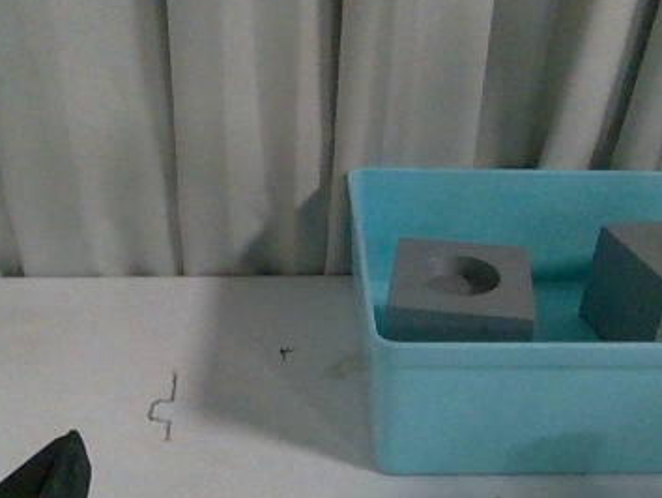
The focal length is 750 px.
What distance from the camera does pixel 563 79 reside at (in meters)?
0.57

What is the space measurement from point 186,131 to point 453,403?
0.936 ft

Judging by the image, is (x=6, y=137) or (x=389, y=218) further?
(x=389, y=218)

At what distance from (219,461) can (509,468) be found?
0.568 feet

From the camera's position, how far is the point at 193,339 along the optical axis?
55.4cm

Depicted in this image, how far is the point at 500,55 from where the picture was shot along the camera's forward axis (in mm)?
564

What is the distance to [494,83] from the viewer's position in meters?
0.58

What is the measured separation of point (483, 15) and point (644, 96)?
148mm

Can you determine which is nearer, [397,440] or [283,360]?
[397,440]

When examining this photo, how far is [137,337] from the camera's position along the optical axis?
0.55m

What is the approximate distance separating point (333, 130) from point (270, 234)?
0.10 m

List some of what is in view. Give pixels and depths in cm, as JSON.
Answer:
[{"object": "box", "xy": [588, 405], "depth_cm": 41.0}]

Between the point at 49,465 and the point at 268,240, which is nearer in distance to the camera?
the point at 49,465

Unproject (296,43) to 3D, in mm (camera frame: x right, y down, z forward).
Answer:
(-24, -143, 530)

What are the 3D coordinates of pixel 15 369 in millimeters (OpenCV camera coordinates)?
(-223, 85, 516)

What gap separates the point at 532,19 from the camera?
0.56 meters

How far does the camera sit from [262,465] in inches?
17.54

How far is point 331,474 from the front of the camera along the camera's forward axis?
44.0 centimetres
